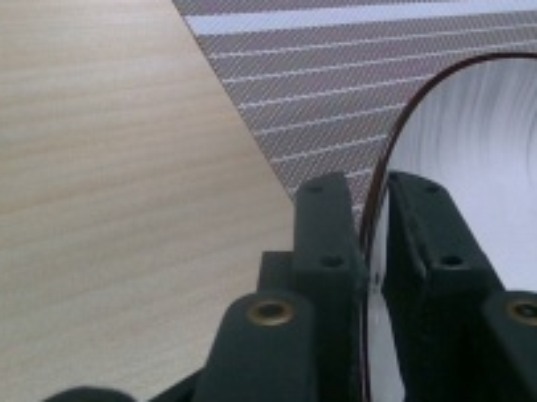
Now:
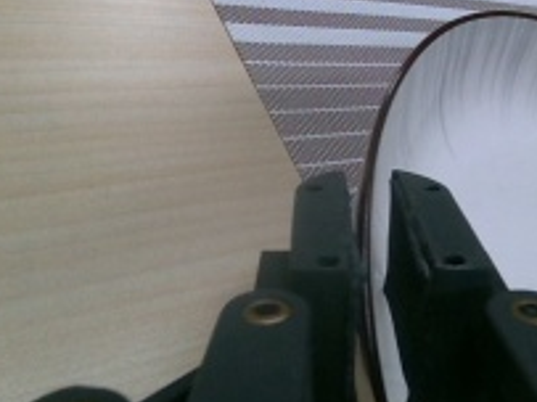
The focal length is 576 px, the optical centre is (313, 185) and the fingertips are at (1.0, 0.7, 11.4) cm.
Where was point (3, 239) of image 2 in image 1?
out of view
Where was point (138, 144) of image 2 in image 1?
[96, 152]
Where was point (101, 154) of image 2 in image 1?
[58, 167]
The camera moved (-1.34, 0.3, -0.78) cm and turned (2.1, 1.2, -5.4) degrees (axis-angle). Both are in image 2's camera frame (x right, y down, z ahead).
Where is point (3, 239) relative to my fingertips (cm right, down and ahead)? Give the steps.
Match in image 1: out of view, so can't triangulate
Depth by eye: about 14.6 cm
Right of the camera = (x - centre x) * depth / focal length = (3 - 313) * 14.6 / 576 = -7.9 cm
Down from the camera = (y - centre y) * depth / focal length = (239 - 185) * 14.6 / 576 = 1.4 cm
From the fingertips = (right, down, depth) - fingertips = (-7.9, 1.4, 14.6) - (1.0, 0.7, 11.4) = (-8.9, 0.7, 3.2) cm
Between the fingers? no
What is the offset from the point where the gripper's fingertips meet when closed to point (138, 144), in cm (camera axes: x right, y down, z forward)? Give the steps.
Match in image 1: (96, 152)
Lens distortion: small
Corrected for the turn = (96, 152) rotated by (-2.1, -1.2, 5.4) degrees = (86, 152)
Disparity in x = 86 - 138 = -52 px
Pixels from centre = 86 - 313 = -227 px
Depth = (focal length * move right - pixels from centre * move ahead) / disparity = (576 * (-1.34) - (-227) * (-0.78)) / (-52) = (-771.84 - 177.06) / (-52) = -948.9 / (-52) = 18.2 cm
Right of the camera = (x - centre x) * depth / focal length = (138 - 313) * 18.2 / 576 = -5.5 cm
Down from the camera = (y - centre y) * depth / focal length = (144 - 185) * 18.2 / 576 = -1.3 cm
From the fingertips = (right, down, depth) - fingertips = (-5.5, -1.3, 18.2) - (1.0, 0.7, 11.4) = (-6.5, -2.0, 6.8) cm
Between the fingers? no
